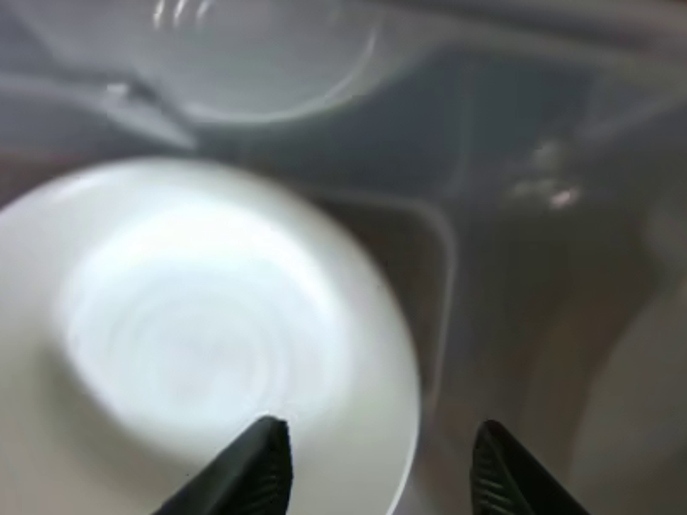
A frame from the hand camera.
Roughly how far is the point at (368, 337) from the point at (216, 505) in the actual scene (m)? 0.104 m
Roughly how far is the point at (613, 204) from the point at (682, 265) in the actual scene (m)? 0.038 m
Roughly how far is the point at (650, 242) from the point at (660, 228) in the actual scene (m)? 0.007 m
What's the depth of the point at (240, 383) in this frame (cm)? 17.4 cm
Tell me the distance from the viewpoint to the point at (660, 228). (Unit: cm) 20.4 cm
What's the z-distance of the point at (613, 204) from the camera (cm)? 20.2 cm
